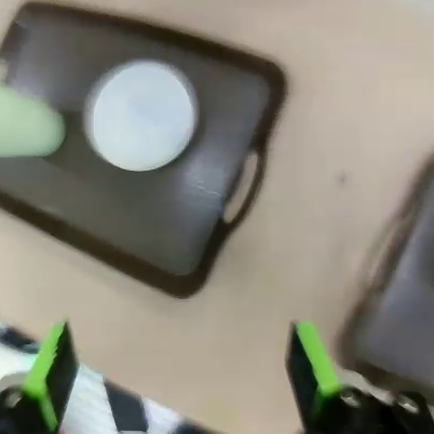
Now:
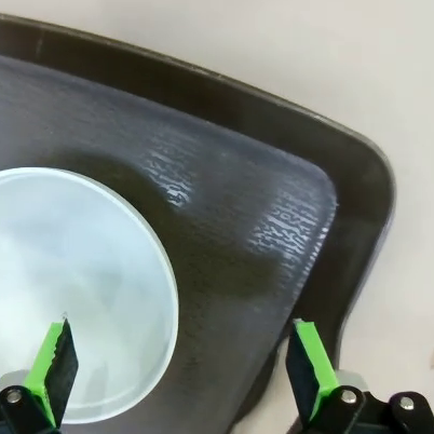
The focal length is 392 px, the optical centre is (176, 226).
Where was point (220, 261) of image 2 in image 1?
[215, 118]
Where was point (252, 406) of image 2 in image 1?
[232, 196]
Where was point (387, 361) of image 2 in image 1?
[307, 178]
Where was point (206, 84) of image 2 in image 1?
[207, 43]
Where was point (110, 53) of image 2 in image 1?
[171, 32]
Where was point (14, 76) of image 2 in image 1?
[129, 43]
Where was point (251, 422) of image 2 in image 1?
[233, 210]
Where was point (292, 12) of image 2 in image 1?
[248, 15]
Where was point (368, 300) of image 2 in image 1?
[290, 141]
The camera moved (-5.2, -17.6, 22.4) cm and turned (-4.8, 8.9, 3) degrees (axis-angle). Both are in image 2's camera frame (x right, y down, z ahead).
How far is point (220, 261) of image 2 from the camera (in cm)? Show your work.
Match in image 1: (215, 118)
Lens distortion: small
Corrected for the turn = (215, 118) rotated by (4.8, -8.9, -3) degrees = (147, 82)
Disparity in y = 82 - 261 = -179 px
Pixels from centre = 82 - 226 = -144 px
Depth = (focal length * move down - pixels from centre * move ahead) / disparity = (392 * (-17.6) - (-144) * 22.4) / (-179) = (-6899.2 - (-3225.6)) / (-179) = -3673.6 / (-179) = 20.5 cm
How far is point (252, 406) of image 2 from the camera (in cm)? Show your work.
Match in image 1: (232, 196)
Lens distortion: too large to triangulate
Depth by eye: about 20.9 cm
